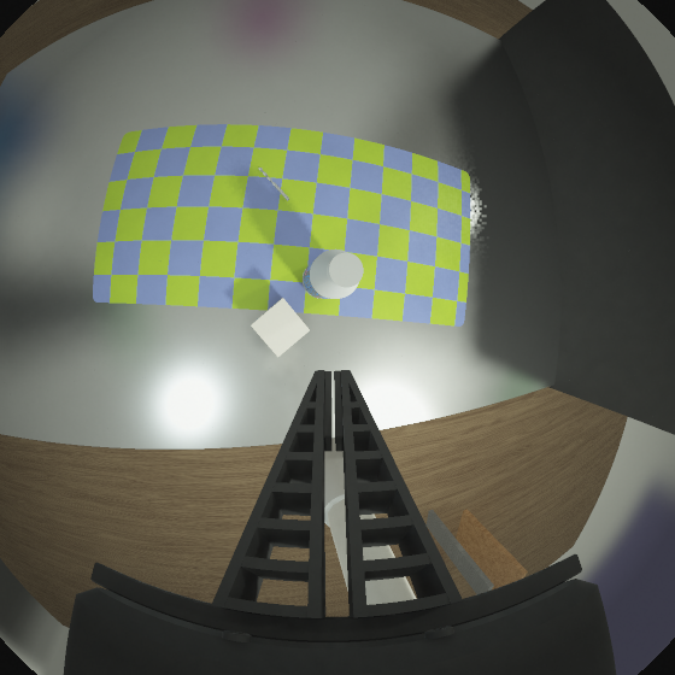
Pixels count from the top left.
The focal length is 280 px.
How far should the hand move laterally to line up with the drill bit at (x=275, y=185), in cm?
7.4 centimeters left
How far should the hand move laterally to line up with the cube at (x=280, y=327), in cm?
5.9 centimeters left
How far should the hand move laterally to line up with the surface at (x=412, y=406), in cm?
12.6 centimeters right
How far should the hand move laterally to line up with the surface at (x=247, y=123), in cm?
12.0 centimeters left
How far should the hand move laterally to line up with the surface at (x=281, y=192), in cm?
6.6 centimeters left
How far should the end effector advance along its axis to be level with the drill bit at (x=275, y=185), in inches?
12.3 inches
